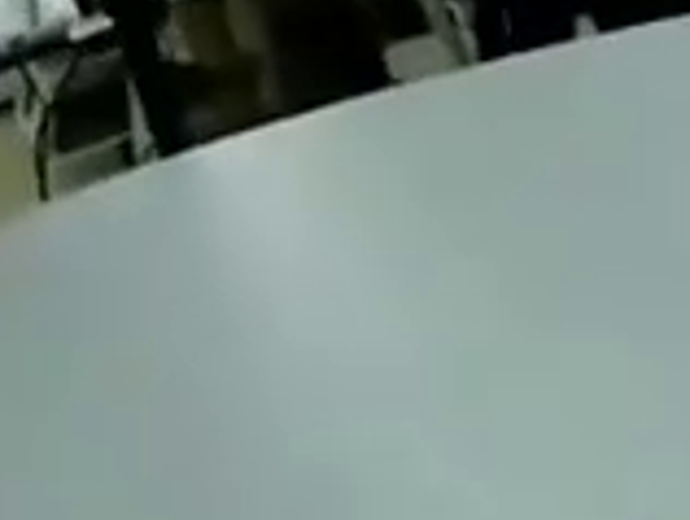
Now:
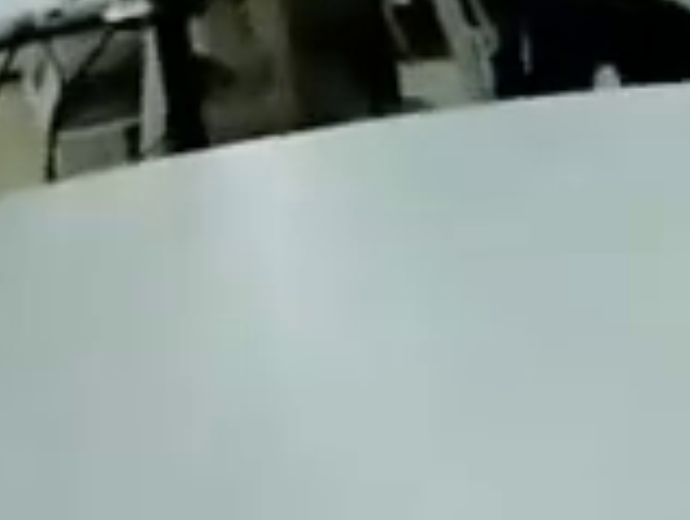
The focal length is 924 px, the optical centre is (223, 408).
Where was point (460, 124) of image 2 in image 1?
[438, 91]
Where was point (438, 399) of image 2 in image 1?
[430, 359]
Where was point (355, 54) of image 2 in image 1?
[337, 40]
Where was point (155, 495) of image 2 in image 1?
[158, 487]
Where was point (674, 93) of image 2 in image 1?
[648, 33]
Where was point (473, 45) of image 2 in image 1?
[450, 16]
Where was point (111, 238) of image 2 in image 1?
[99, 248]
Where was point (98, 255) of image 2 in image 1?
[87, 266]
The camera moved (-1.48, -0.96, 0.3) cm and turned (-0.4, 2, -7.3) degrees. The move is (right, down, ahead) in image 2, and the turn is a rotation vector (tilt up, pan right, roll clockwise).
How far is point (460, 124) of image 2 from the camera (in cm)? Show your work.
In image 1: (438, 91)
Lens distortion: too large to triangulate
Depth by eye ≈ 66.2 cm
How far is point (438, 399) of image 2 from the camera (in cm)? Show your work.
In image 1: (430, 359)
Lens distortion: small
With the camera's turn undone = (430, 359) rotated by (0.4, -2, 7.3) degrees = (401, 377)
Parallax in x = 401 − 438 = -37 px
Pixels from centre = 401 − 223 = 178 px
Depth = (focal length × move right − pixels from centre × move ahead) / parallax = (924 × (-1.48) − 178 × 0.3) / (-37) = (-1367.52 − 53.4) / (-37) = -1420.92 / (-37) = 38.4 cm
